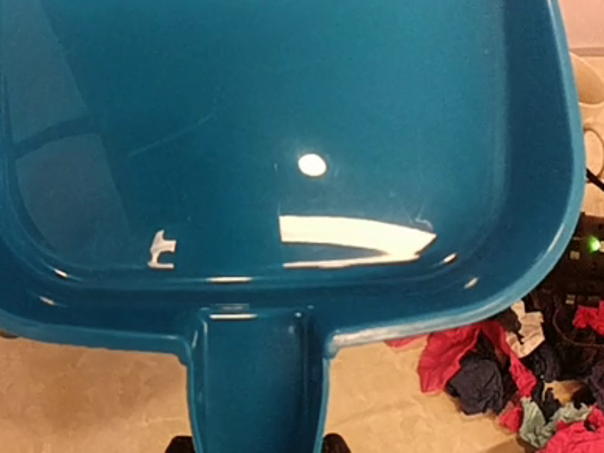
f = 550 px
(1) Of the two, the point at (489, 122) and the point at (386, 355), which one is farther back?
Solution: The point at (386, 355)
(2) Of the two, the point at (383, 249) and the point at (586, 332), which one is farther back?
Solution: The point at (586, 332)
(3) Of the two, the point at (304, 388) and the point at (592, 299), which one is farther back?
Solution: The point at (592, 299)
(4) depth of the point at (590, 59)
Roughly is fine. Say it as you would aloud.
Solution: Seventy-seven centimetres
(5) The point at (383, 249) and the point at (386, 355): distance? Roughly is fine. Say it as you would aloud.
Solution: Thirty-four centimetres
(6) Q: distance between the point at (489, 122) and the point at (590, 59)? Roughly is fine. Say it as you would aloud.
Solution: Eighty-two centimetres
